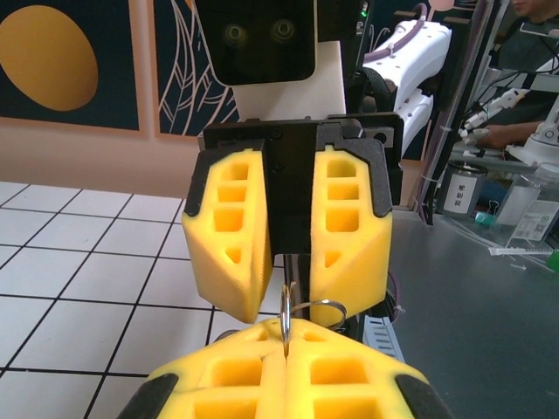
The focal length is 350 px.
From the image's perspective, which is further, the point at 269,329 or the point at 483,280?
the point at 483,280

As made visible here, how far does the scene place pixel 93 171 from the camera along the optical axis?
732 mm

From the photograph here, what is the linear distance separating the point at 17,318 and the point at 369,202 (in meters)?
0.470

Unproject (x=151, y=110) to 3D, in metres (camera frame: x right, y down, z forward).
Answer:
(-0.250, -0.200, 0.680)

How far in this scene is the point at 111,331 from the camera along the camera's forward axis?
0.408m

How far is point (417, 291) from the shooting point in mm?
534

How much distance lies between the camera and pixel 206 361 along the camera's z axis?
0.228 feet

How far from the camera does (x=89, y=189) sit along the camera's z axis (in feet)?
2.257

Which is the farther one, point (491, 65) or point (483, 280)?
point (491, 65)

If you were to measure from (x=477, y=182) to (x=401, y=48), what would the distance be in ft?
1.546

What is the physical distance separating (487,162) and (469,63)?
58.1 centimetres

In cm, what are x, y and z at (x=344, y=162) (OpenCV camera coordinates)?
(2.4, -1.8, 12.7)

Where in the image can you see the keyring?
(287, 312)

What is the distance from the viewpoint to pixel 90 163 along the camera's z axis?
72.6 cm

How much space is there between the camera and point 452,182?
72.7cm

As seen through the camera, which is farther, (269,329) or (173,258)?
(173,258)

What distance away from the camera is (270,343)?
0.077 metres

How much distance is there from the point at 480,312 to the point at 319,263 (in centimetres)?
52.1
